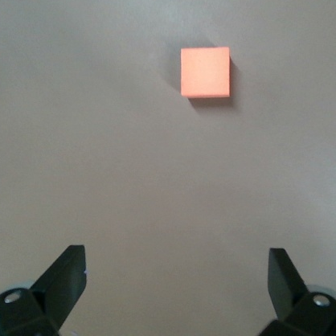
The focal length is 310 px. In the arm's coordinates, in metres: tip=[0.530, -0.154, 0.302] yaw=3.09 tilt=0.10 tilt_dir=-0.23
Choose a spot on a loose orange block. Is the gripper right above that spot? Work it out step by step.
Loose orange block: pixel (205, 72)
Spot straight below the gripper: (210, 173)
Error right in the image ≈ 0.000 m
Error up in the image ≈ 0.139 m
Image right, in the arm's axes = (cos(yaw), sin(yaw)) = (cos(3.09), sin(3.09)) = (-0.999, 0.052)
Image up, in the arm's axes = (-sin(yaw), cos(yaw)) = (-0.052, -0.999)
Move = error right · image right + error up · image up = 0.000 · (-0.999, 0.052) + 0.139 · (-0.052, -0.999) = (-0.007, -0.139) m
Goal = tip + move = (0.530, -0.154) + (-0.007, -0.139) = (0.523, -0.293) m
Distance to move = √((-0.007)² + (-0.139)²) = 0.139 m
Lined up (within 0.02 m)? 0.139 ≥ 0.02, so no
